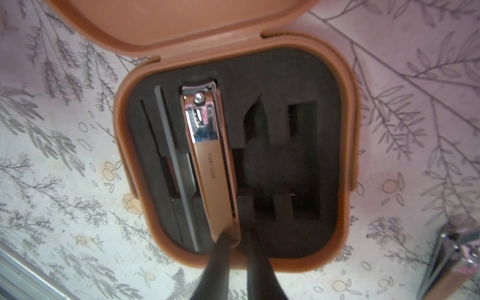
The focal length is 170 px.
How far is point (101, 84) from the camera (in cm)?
9.8
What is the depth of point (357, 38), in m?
0.07
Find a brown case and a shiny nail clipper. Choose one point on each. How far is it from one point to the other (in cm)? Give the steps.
Brown case: at (197, 32), depth ≈ 6.6 cm
Shiny nail clipper: at (200, 99), depth ≈ 7.4 cm
Gap across the image ≈ 2.2 cm
Depth gap = 7.4 − 6.6 = 0.8 cm
Total distance = √(gap across the image² + depth gap²) = √(2.2² + 0.8²) = 2.3 cm
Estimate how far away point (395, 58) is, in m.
0.07
